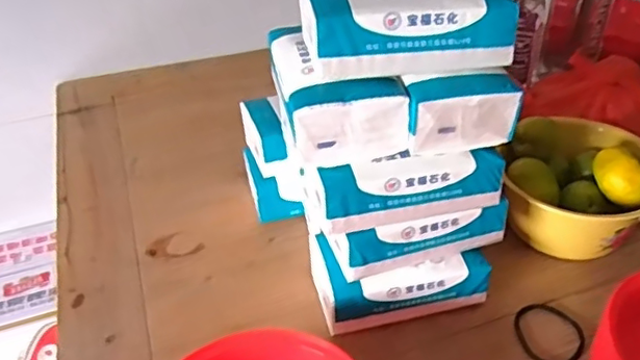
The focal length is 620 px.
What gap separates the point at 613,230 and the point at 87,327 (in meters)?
0.53

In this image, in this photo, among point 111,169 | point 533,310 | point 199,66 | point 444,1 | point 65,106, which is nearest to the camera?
point 444,1

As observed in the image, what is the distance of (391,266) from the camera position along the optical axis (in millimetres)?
554

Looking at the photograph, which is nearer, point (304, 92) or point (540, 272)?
point (304, 92)

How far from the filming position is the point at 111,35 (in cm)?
109.6

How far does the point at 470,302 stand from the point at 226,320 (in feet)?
0.79

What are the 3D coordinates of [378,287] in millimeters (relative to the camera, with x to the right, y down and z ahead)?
(54, 98, 559)

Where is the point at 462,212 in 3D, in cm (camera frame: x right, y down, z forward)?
(12.8, 3.0, 54.7)

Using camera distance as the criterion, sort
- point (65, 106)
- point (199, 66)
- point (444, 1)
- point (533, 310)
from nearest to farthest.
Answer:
point (444, 1) → point (533, 310) → point (65, 106) → point (199, 66)

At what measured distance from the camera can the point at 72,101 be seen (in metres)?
0.97

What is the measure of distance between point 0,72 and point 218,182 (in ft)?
1.72

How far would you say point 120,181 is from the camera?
800mm

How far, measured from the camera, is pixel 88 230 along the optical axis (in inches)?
28.81

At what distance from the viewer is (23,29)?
1073mm

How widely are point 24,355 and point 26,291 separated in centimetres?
10.5

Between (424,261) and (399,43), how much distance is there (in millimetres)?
204

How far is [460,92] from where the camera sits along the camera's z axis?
0.49m

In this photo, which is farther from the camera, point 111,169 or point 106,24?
point 106,24

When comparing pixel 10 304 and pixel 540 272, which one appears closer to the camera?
pixel 540 272

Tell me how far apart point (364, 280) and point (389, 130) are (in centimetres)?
14.7

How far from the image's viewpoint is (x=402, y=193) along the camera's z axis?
0.50m

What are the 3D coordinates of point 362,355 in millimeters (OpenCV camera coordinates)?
(40, 160, 559)

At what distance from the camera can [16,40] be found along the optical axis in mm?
1074
